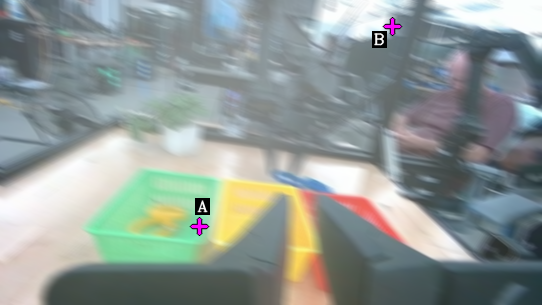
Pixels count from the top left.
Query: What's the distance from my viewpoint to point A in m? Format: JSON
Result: {"value_m": 0.38}
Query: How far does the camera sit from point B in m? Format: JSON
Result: {"value_m": 3.24}
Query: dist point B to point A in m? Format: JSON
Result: {"value_m": 3.63}
